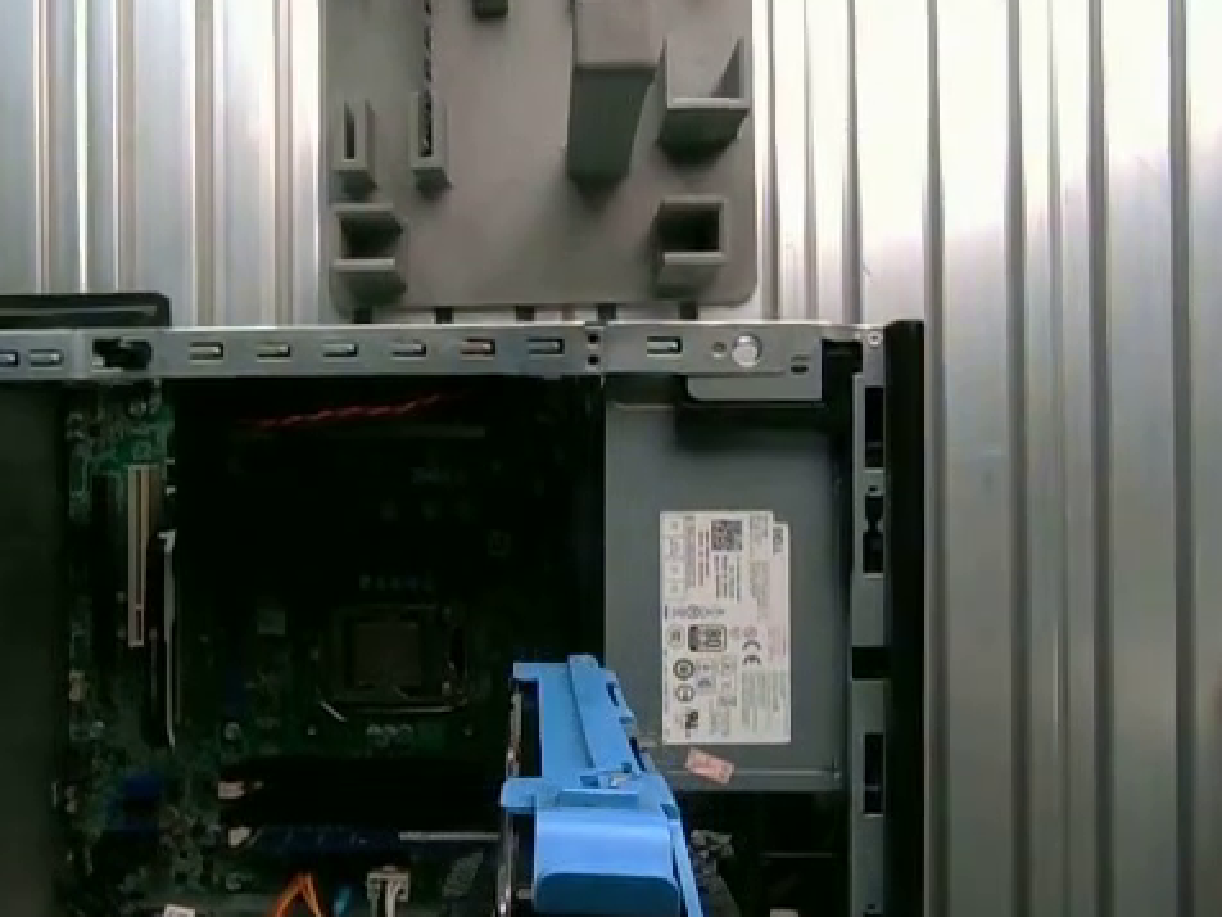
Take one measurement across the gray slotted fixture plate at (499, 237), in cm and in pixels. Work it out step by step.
Real span ≈ 20.1 cm
Opposite edges: (328, 91), (749, 87)
Span in the image = sqrt((749 - 328)^2 + (91 - 87)^2) = 421 px
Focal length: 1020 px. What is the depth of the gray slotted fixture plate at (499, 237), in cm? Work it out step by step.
Depth = focal length * real span / span in the image = 1020 * 20.1 / 421 = 48.7 cm
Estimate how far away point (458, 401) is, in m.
0.341
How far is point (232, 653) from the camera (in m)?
0.482
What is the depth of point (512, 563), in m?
0.480
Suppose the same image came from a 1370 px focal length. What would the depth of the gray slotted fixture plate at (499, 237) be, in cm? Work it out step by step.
Depth = focal length * real span / span in the image = 1370 * 20.1 / 421 = 65.4 cm
